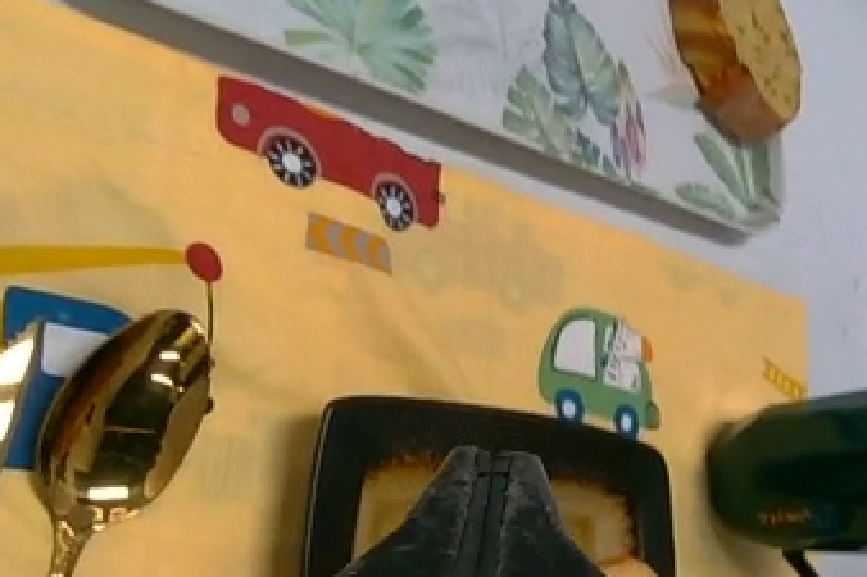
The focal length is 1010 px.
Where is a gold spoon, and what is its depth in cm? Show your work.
Pixel: (121, 426)
Edge pixels: (45, 424), (145, 503)
Apparent size = sqrt((145 - 45)^2 + (503 - 424)^2) = 127 px
True size: about 3.5 cm
Distance from the camera = focal length * true size / apparent size = 1010 * 3.5 / 127 = 27.8 cm
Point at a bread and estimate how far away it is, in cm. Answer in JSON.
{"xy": [732, 29], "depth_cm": 55.1}
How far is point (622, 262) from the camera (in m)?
0.50
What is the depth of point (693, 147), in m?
0.56
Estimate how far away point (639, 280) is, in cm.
50.9
